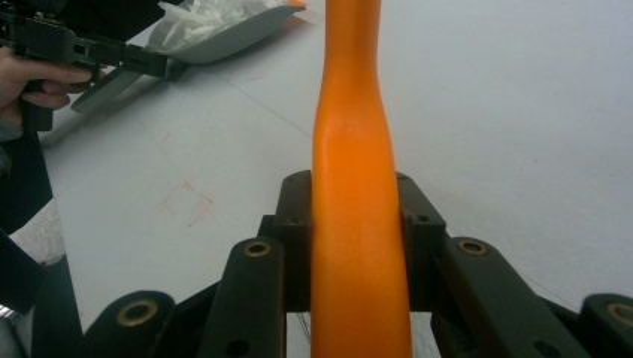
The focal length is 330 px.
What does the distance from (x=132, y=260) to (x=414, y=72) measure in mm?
250

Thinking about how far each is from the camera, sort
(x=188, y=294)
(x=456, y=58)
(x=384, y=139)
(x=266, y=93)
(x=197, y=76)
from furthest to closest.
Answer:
(x=197, y=76) → (x=266, y=93) → (x=456, y=58) → (x=188, y=294) → (x=384, y=139)

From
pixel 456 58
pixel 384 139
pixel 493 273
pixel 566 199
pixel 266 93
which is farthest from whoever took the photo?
pixel 266 93

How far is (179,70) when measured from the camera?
36.5 cm

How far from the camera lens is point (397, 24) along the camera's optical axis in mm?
293

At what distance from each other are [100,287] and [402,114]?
0.243 metres

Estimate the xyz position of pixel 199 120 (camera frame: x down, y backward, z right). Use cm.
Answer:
(-5.5, -30.3, -10.9)

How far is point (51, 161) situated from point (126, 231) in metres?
0.178

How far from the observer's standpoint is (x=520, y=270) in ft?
0.495

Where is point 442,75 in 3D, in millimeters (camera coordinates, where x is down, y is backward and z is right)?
(-76, -239, 94)

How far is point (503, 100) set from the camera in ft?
0.685

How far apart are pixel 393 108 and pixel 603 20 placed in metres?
0.151

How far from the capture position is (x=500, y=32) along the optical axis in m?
0.246

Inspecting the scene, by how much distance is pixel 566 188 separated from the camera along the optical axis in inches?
6.50

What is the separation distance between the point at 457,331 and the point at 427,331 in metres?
0.093

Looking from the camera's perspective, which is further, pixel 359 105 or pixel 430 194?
pixel 430 194

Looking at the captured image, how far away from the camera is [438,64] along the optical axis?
24.7cm

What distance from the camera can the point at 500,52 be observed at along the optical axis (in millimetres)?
233

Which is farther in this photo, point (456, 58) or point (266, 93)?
point (266, 93)

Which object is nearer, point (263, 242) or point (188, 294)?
point (263, 242)

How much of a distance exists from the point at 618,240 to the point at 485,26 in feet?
0.606

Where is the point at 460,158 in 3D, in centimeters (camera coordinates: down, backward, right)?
(-1.2, -19.4, 8.7)

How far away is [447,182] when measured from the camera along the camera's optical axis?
18.8 cm
